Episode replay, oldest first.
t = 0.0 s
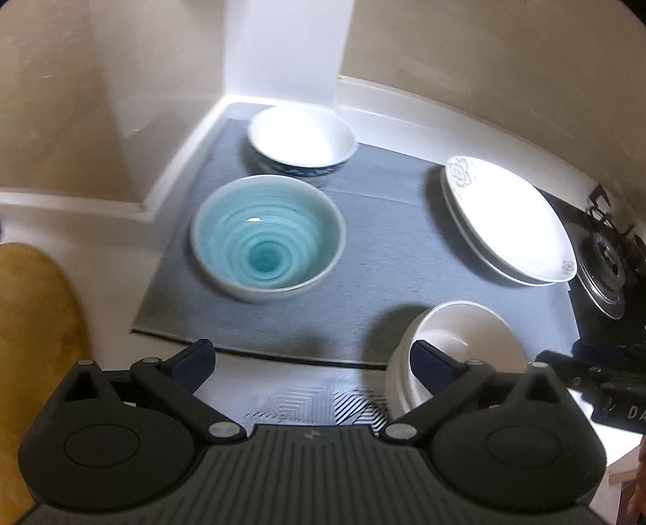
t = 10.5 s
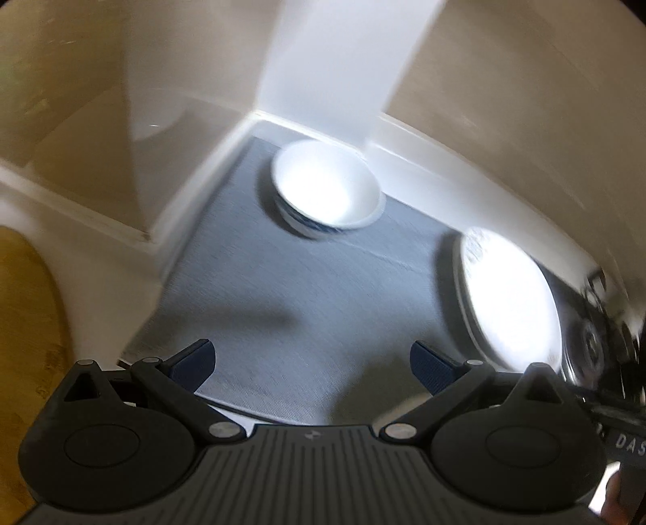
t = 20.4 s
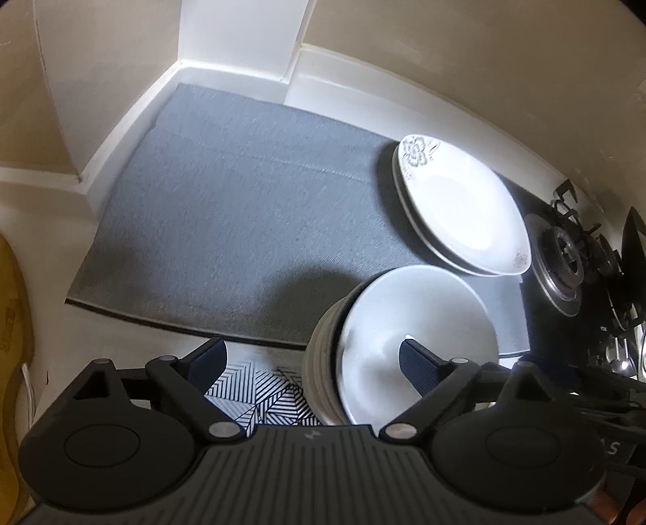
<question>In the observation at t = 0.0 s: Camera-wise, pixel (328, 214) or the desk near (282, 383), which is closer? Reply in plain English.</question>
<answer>The desk near (282, 383) is closest.</answer>
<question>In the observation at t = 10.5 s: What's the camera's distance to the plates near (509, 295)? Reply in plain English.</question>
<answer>Maybe 37.3 cm.</answer>
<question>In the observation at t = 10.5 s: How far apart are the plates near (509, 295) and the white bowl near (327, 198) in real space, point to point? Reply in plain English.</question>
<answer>roughly 29.9 cm</answer>
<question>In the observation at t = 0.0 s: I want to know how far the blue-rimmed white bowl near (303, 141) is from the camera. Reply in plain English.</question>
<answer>It's roughly 34.4 cm from the lens.</answer>
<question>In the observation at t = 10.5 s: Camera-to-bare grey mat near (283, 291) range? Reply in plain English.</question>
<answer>Maybe 28.8 cm.</answer>
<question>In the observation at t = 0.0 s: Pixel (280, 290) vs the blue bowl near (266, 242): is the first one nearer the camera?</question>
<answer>Yes</answer>
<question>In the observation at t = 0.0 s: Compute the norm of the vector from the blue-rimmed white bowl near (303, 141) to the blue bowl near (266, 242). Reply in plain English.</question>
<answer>Looks like 14.6 cm.</answer>
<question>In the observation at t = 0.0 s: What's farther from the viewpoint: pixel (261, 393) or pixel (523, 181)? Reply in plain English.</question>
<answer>Pixel (523, 181).</answer>
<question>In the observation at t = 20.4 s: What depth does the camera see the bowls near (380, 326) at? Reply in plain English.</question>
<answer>Estimated at 18.5 cm.</answer>
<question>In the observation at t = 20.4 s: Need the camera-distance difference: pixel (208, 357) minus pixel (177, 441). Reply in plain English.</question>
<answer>About 6.9 cm further away.</answer>
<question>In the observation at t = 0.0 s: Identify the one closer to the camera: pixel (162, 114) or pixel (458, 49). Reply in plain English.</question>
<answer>Pixel (162, 114) is closer.</answer>
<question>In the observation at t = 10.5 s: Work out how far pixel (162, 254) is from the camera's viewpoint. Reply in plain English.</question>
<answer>I'd estimate 22.7 cm.</answer>
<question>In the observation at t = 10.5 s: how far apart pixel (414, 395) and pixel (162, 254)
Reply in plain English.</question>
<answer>Around 27.3 cm, point to point.</answer>
